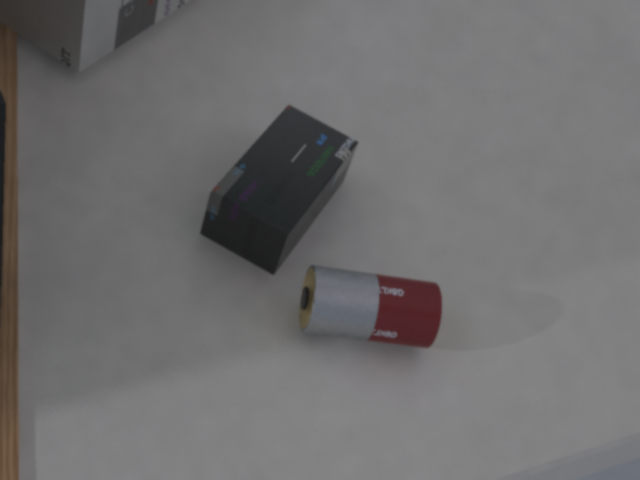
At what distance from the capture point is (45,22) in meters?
0.429

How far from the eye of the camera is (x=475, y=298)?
1.354ft

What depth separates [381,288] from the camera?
14.49 inches

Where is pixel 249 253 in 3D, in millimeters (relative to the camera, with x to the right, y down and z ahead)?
(-28, 5, 390)

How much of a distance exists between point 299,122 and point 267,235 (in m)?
0.062

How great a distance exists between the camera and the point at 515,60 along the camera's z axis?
535mm

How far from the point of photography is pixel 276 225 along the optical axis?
375mm

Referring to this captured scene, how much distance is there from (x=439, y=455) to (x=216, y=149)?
0.165 m

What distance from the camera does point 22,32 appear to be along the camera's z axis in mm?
441

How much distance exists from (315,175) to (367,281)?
5.5 centimetres

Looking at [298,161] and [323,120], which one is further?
[323,120]

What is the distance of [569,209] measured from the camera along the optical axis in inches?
18.33

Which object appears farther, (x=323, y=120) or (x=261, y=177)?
(x=323, y=120)

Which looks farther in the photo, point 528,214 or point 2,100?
point 528,214

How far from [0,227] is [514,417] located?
205 mm

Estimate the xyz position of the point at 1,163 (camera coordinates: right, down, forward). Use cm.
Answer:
(-8.5, -2.0, 26.1)

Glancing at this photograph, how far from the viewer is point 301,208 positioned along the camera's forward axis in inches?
15.11
